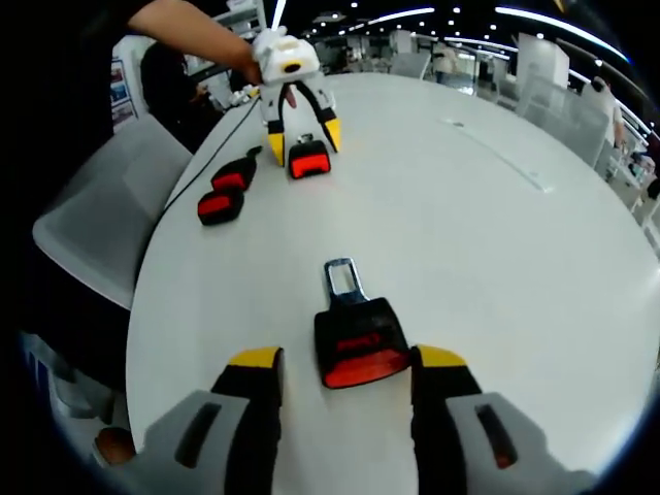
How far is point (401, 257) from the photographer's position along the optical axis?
0.170 metres

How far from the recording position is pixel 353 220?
20.2cm

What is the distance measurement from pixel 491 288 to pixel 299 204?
200 mm

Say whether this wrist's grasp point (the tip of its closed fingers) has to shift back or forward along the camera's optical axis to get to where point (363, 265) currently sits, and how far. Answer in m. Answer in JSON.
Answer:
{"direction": "forward", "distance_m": 0.044}

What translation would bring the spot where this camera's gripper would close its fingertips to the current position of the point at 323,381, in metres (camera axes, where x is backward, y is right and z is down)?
(0.027, -0.011, 0.005)

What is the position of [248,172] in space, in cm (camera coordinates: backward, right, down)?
(-25.5, -11.7, -10.4)

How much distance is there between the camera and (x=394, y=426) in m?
0.095

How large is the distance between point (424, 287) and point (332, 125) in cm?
23.9

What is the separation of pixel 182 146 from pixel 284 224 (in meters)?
0.465

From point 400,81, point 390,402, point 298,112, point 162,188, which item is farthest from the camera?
point 400,81

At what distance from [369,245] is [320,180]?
116mm

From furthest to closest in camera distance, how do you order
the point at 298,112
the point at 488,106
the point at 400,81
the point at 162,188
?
the point at 400,81 → the point at 488,106 → the point at 298,112 → the point at 162,188

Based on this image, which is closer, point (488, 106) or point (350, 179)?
point (350, 179)

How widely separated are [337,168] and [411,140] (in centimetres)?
15.0

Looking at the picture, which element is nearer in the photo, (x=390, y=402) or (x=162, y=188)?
(x=390, y=402)

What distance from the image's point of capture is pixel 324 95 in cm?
24.6

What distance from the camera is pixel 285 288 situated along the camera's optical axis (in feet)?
0.538

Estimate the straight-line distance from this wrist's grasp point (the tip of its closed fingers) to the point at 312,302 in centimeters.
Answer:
4.4

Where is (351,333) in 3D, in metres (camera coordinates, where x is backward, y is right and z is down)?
(-0.106, 0.007, 0.041)

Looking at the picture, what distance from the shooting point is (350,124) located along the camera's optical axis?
14.89 inches

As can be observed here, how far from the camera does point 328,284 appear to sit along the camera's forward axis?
0.511 ft

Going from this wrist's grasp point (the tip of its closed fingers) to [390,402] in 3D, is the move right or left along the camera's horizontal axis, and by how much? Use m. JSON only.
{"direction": "right", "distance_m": 0.028}

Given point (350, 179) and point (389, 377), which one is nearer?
point (389, 377)

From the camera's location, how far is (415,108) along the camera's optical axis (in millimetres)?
450

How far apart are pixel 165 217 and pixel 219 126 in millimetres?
524

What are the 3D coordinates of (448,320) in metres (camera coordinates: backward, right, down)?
(-0.133, 0.077, 0.047)

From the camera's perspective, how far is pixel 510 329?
118 millimetres
